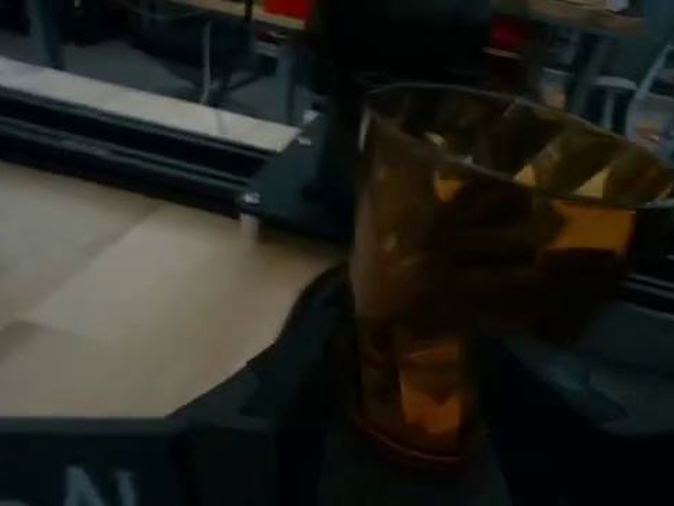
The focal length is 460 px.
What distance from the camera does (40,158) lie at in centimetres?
32.8

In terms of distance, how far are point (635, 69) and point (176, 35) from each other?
6.509ft

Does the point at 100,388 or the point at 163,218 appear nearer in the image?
the point at 100,388

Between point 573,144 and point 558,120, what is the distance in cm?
1.0

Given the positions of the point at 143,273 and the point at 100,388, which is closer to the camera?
the point at 100,388

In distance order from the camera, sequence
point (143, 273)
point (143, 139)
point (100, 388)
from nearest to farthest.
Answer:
point (100, 388) → point (143, 273) → point (143, 139)

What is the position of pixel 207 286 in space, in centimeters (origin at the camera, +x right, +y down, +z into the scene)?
(-6.8, 1.7, 24.4)

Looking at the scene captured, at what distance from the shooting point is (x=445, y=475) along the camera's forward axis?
16.4 cm

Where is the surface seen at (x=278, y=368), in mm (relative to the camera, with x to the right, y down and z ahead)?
(-9, 19, 75)

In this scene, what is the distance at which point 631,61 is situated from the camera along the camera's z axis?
1694 millimetres

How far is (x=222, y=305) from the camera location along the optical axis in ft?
0.764

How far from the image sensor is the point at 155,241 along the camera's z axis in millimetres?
273

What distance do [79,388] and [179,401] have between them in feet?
0.122

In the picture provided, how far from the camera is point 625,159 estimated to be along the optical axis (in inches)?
5.76

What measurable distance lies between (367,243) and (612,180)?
89 millimetres

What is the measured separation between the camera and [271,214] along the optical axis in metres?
0.272

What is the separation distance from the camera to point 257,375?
7.3 centimetres
